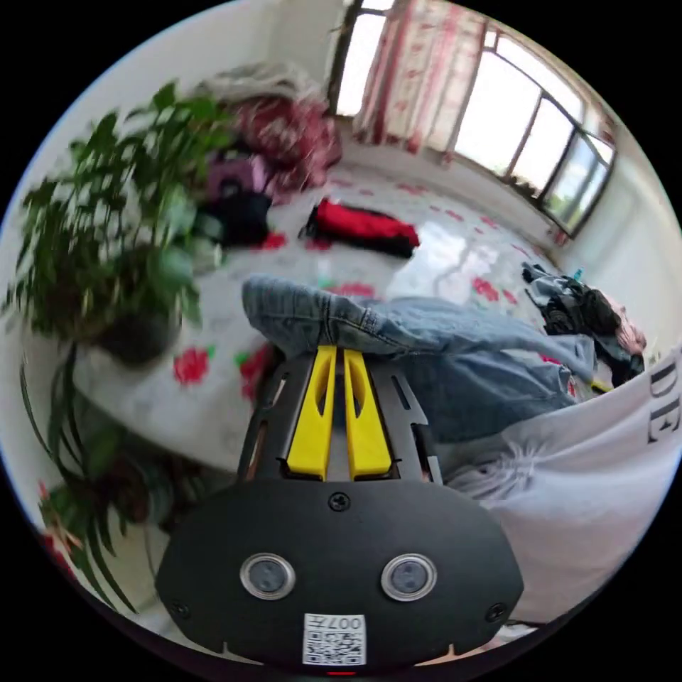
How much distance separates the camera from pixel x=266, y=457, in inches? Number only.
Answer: 2.4
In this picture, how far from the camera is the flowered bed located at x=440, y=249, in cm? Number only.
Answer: 64.2
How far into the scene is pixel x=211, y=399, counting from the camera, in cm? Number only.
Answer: 26.2
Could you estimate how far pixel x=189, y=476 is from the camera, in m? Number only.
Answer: 0.595
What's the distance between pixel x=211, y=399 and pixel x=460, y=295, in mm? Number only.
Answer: 639
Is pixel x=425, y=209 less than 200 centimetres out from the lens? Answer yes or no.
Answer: yes
